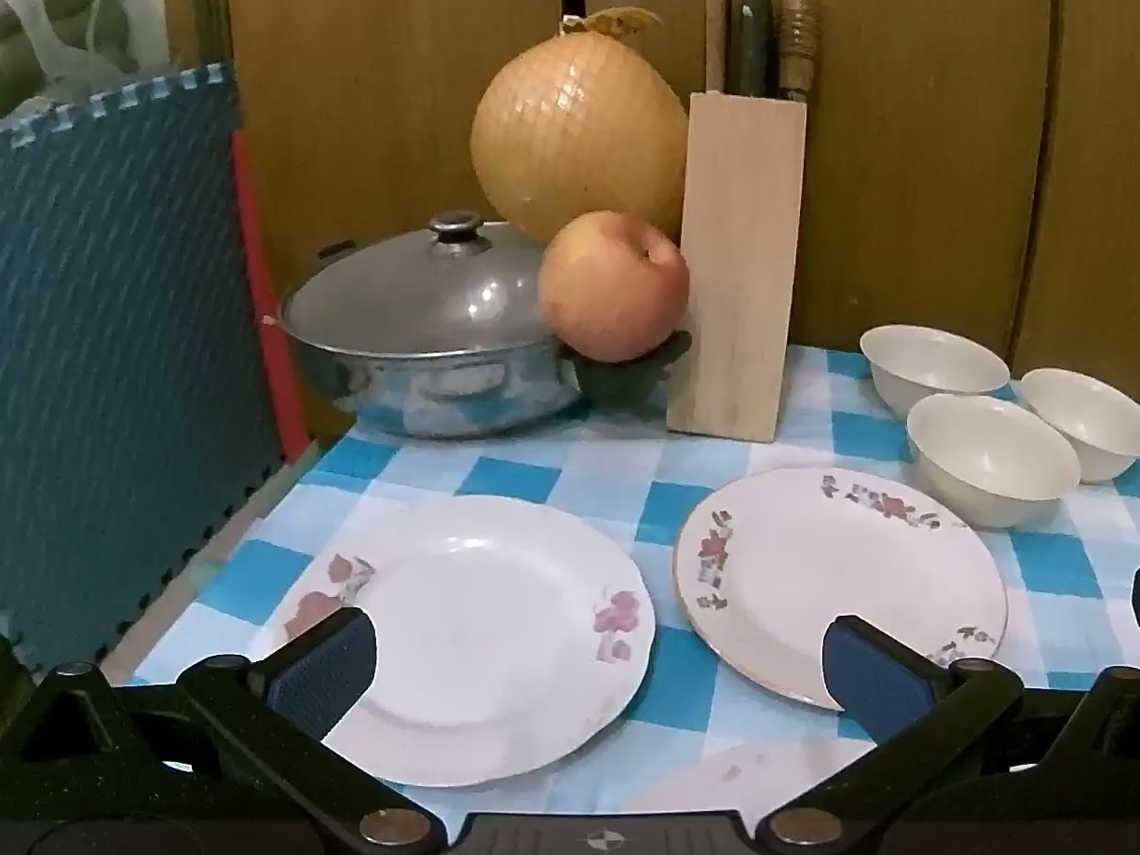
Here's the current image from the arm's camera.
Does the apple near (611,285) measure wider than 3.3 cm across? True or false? True.
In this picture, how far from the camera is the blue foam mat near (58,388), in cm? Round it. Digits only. 53
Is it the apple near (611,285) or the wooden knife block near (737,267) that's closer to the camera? apple
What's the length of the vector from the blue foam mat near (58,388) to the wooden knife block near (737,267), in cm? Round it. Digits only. 63
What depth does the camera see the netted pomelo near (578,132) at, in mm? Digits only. 382
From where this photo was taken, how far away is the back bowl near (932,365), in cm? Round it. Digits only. 50
